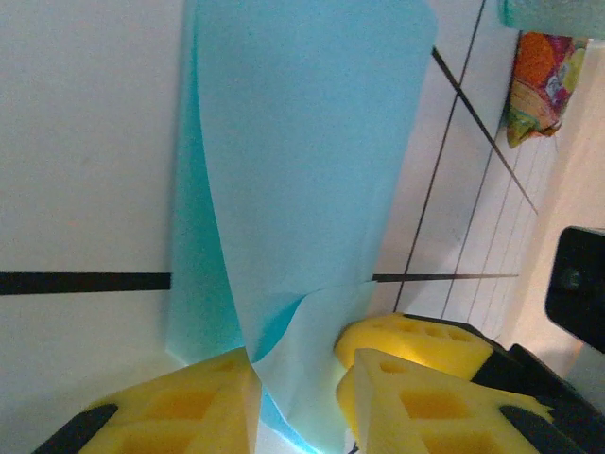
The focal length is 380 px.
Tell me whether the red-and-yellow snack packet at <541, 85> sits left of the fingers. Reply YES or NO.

NO

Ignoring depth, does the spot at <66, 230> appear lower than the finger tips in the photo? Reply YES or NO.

NO

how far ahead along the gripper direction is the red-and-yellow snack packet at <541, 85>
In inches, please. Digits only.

8

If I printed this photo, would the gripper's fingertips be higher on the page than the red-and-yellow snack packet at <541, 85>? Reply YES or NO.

NO

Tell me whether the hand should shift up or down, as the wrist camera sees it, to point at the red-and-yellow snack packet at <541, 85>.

up

